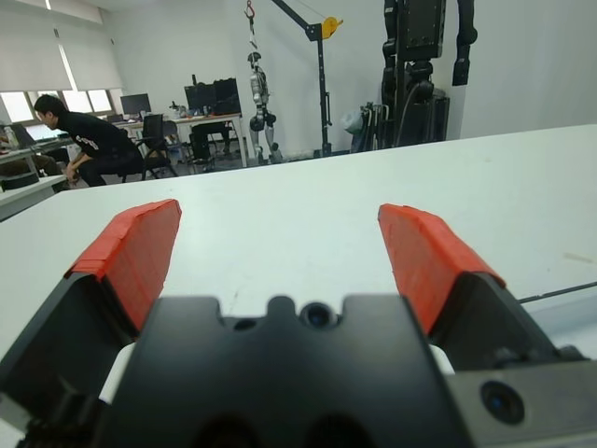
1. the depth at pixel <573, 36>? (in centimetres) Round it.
Approximately 174 cm.
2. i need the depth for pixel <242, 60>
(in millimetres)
Approximately 3123 mm.
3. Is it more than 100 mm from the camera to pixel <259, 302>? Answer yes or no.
Yes.
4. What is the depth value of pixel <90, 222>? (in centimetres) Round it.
Approximately 46 cm.
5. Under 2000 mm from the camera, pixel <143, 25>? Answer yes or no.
No.
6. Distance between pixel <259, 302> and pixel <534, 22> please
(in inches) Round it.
Approximately 107 in.
